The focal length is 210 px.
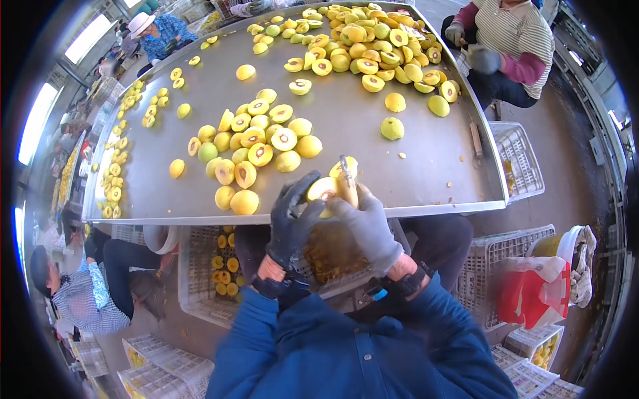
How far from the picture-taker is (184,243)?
66.1 centimetres

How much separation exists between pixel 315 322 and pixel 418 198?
37.6 cm

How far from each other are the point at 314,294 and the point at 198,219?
35.6 cm

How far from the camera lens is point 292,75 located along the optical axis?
60.9 centimetres

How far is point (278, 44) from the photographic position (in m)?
0.657

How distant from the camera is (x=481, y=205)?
0.384 meters

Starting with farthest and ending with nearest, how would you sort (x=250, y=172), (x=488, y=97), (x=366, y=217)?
(x=488, y=97)
(x=250, y=172)
(x=366, y=217)

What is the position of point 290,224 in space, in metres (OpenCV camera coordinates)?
(-0.057, 0.027, 0.300)

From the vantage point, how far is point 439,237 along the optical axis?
39.8 centimetres

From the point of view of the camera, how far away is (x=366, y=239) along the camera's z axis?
0.958ft

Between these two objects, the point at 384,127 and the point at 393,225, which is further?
the point at 393,225

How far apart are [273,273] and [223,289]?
715 mm

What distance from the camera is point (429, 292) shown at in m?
0.279

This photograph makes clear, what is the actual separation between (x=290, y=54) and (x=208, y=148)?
495mm

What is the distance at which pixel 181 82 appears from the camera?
643 mm

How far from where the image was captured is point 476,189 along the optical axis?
45.0 centimetres

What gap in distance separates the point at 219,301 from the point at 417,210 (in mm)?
918

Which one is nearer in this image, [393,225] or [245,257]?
[245,257]

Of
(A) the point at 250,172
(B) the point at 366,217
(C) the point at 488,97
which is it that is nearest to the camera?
(B) the point at 366,217

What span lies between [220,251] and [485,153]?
1.147 m

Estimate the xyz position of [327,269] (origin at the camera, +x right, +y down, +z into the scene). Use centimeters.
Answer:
(-0.6, 25.3, 78.8)

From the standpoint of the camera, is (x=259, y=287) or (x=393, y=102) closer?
(x=259, y=287)

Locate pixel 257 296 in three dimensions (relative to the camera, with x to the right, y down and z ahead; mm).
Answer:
(-120, 153, 306)
